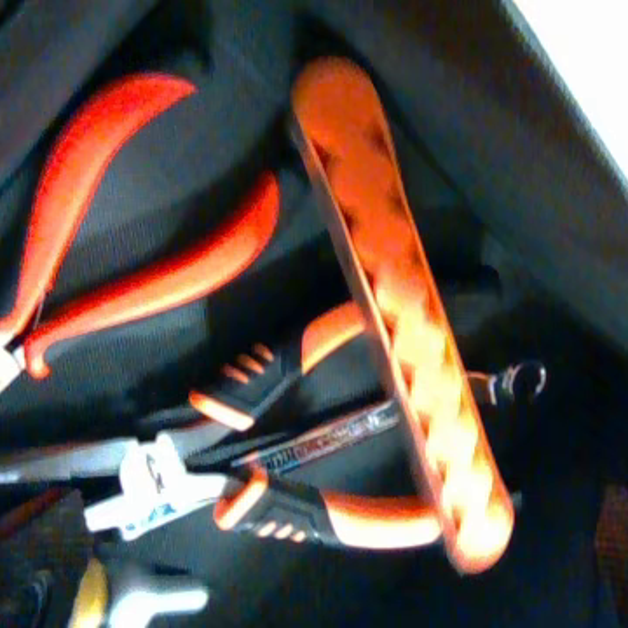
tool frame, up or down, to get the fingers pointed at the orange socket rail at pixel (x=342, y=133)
up
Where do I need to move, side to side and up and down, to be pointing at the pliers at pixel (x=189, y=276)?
3.8 centimeters left; 1.9 centimeters up
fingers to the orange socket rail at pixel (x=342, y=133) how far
roughly 8.1 centimeters
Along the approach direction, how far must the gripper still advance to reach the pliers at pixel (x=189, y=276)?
roughly 5.9 centimeters
